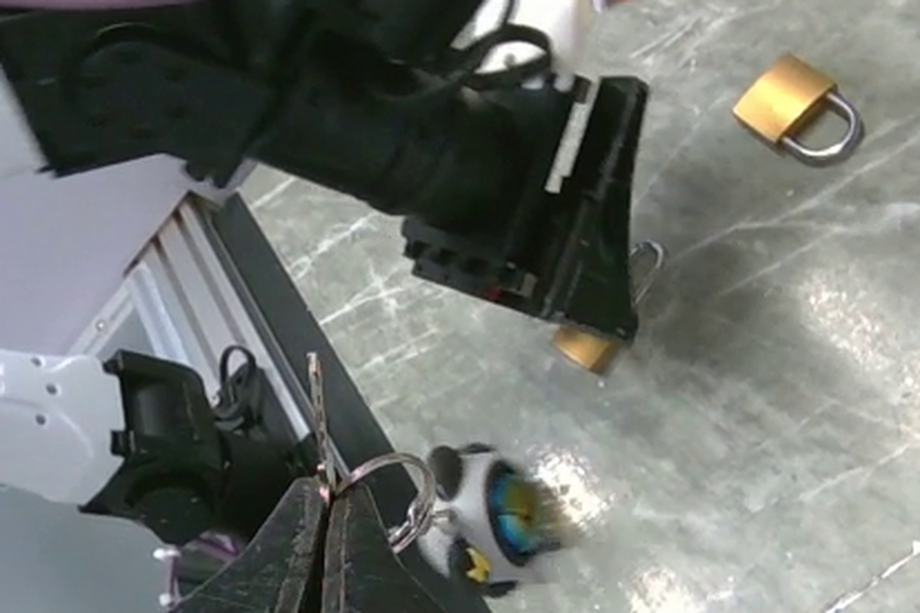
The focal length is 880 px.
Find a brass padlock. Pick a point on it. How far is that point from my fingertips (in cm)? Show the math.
Where the fingertips would meet: at (331, 499), depth: about 14.9 cm
Brass padlock: at (794, 94), depth: about 41.1 cm
Ahead = object depth - fingertip depth = 41.1 - 14.9 = 26.2 cm
Right of the fingertips: about 21.0 cm
Down from the fingertips: about -15.9 cm
Total distance = sqrt(ahead^2 + right^2 + down^2) = sqrt(26.2^2 + 21.0^2 + (-15.9)^2) = 37.2 cm
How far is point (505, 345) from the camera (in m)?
0.491
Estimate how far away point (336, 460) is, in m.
0.550
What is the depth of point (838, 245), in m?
0.390
